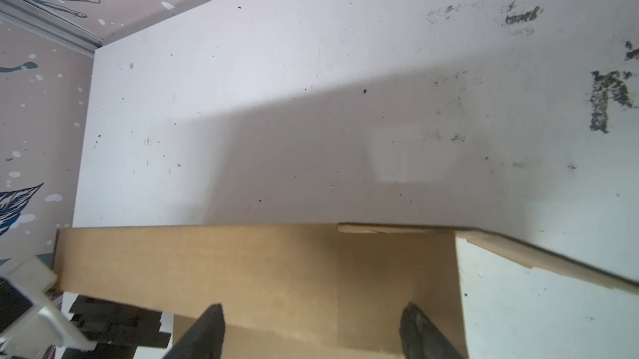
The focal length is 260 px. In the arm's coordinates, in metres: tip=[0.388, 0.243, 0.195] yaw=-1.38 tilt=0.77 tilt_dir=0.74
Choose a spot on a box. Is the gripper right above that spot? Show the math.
Box: pixel (315, 289)
Going straight down, the gripper lands at: (332, 300)
Error right in the image ≈ -0.007 m
Error up in the image ≈ 0.003 m
Image right, in the arm's axes = (cos(yaw), sin(yaw)) = (cos(-1.38), sin(-1.38)) = (0.190, -0.982)
Image up, in the arm's axes = (-sin(yaw), cos(yaw)) = (0.982, 0.190)
Move = error right * image right + error up * image up = -0.007 * (0.190, -0.982) + 0.003 * (0.982, 0.190) = (0.002, 0.007) m
Target = tip + move = (0.388, 0.243) + (0.002, 0.007) = (0.390, 0.250) m
Length of the move = sqrt(0.002^2 + 0.007^2) = 0.007 m
Lined up (within 0.02 m)? 0.007 < 0.02, so yes
